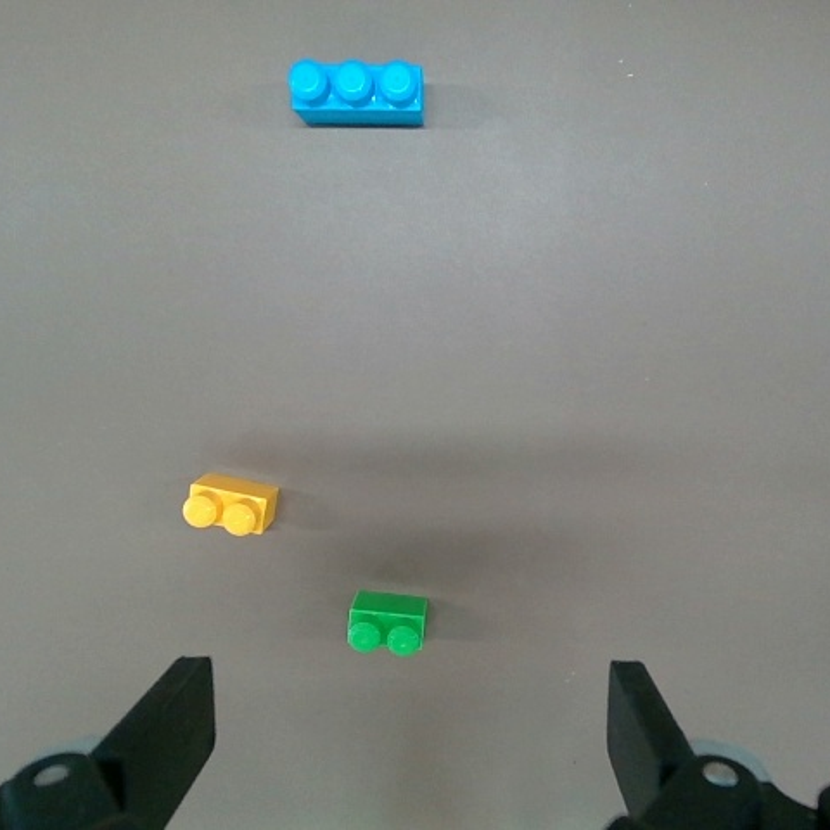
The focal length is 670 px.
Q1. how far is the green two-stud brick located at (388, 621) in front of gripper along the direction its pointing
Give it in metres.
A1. Around 0.374 metres

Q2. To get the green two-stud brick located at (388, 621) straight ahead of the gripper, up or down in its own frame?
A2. Down

